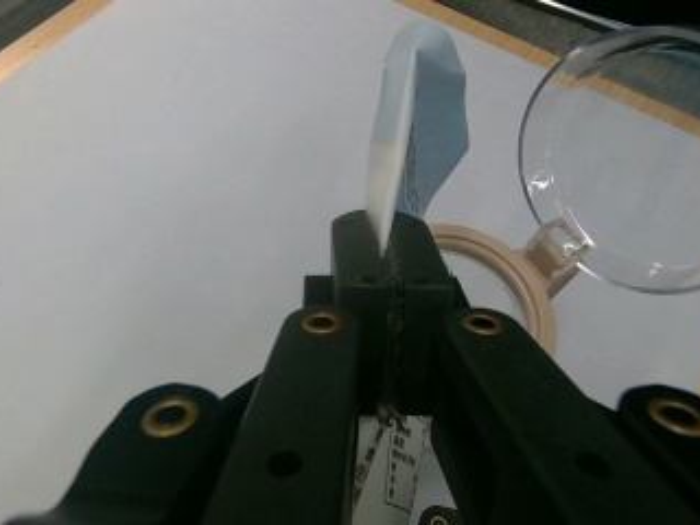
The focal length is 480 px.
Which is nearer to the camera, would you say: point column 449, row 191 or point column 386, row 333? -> Point column 386, row 333 is in front.
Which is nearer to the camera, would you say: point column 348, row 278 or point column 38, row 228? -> Point column 348, row 278 is in front.
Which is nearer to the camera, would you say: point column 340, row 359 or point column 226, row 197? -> Point column 340, row 359 is in front.
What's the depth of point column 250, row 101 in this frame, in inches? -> Close to 13.8in.
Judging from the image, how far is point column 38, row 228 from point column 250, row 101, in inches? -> Approximately 6.6in.
